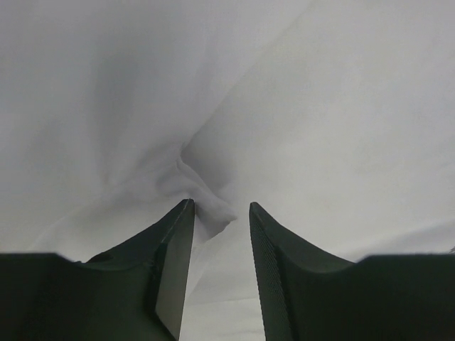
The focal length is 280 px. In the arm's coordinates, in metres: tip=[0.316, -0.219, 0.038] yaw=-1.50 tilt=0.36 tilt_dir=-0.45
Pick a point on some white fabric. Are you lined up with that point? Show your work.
White fabric: at (328, 97)
Where the gripper would land: (212, 181)
Gap right in the picture: about 0.065 m
Gap up in the picture: about 0.050 m
Picture right, in the arm's axes = (cos(yaw), sin(yaw)) = (cos(-1.50), sin(-1.50)) = (0.071, -0.997)
Picture up, in the arm's axes = (-sin(yaw), cos(yaw)) = (0.997, 0.071)
Move = gap right * picture right + gap up * picture up = 0.065 * (0.071, -0.997) + 0.050 * (0.997, 0.071) = (0.054, -0.061) m
Target = tip + move = (0.316, -0.219) + (0.054, -0.061) = (0.370, -0.280) m
Length of the move = sqrt(0.054^2 + (-0.061)^2) = 0.081 m
Lined up (within 0.02 m)? 0.081 >= 0.02, so no
